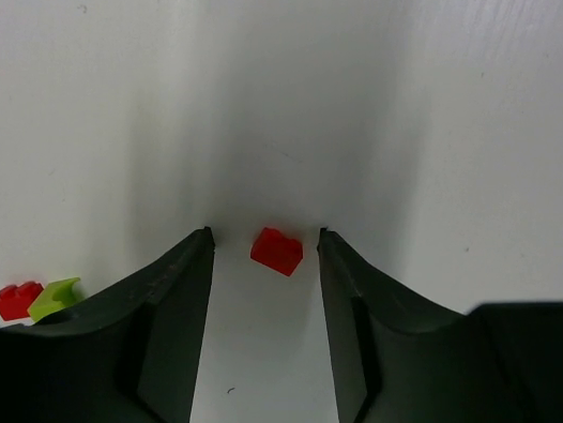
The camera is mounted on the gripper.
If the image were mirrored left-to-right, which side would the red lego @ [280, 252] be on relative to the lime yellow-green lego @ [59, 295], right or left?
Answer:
Left
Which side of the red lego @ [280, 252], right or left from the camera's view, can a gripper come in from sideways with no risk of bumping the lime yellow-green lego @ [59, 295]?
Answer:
Right
